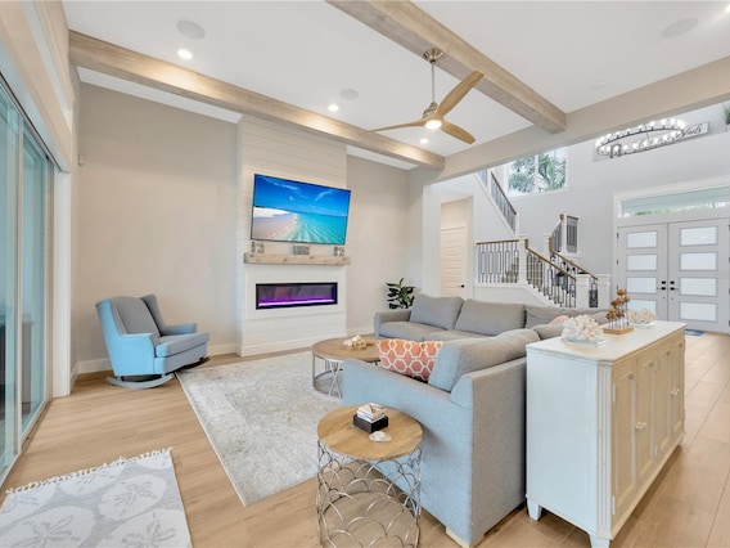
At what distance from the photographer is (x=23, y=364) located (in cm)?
239

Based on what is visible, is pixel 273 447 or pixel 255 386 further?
pixel 255 386

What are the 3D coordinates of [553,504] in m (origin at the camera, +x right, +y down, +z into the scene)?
(0.90, 1.11, 1.67)

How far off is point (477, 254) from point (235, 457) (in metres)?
7.12

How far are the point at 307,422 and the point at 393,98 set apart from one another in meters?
3.94

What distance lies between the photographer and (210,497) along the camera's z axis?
72.6 inches

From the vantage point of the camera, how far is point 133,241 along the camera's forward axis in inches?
163

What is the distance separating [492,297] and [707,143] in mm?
5070

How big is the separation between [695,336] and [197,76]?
906cm

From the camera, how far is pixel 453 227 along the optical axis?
27.9 ft

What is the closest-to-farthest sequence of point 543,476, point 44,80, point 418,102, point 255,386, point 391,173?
point 543,476 → point 44,80 → point 255,386 → point 418,102 → point 391,173

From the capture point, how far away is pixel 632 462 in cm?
175

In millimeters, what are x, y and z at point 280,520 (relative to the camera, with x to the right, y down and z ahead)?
(-436, 1259, 1694)

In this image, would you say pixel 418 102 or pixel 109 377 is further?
pixel 418 102

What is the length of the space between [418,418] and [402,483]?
468mm

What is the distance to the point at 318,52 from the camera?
3402 millimetres

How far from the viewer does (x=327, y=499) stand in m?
1.82

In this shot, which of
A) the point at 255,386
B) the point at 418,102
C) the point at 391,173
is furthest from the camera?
the point at 391,173

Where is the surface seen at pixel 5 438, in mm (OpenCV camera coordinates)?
(-2304, 1049, 2027)

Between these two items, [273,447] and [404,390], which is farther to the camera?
[273,447]

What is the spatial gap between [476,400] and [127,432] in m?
2.62

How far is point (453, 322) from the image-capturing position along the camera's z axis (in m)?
4.60

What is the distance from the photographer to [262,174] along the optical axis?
4.90 meters
